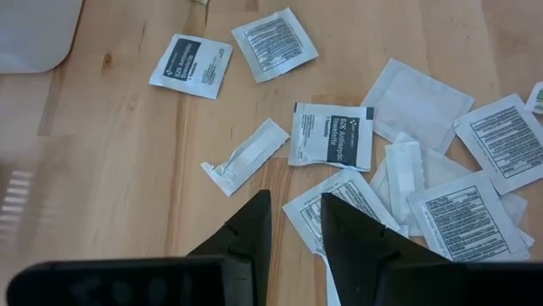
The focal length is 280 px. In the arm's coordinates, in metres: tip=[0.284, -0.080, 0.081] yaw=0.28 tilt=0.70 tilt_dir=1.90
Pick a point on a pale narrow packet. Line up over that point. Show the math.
Pale narrow packet: at (232, 172)
Spot straight below the gripper: (295, 223)
Error right in the picture ≈ -0.043 m
Error up in the picture ≈ 0.035 m
Picture right, in the arm's axes = (cos(yaw), sin(yaw)) = (cos(0.28), sin(0.28)) = (0.961, 0.276)
Picture up, in the arm's axes = (-sin(yaw), cos(yaw)) = (-0.276, 0.961)
Move = error right × picture right + error up × picture up = -0.043 × (0.961, 0.276) + 0.035 × (-0.276, 0.961) = (-0.051, 0.022) m
New position = tip + move = (0.284, -0.080) + (-0.051, 0.022) = (0.233, -0.058) m
Distance to move = √((-0.051)² + 0.022²) = 0.056 m
Lined up already (within 0.02 m)? 0.056 ≥ 0.02, so no
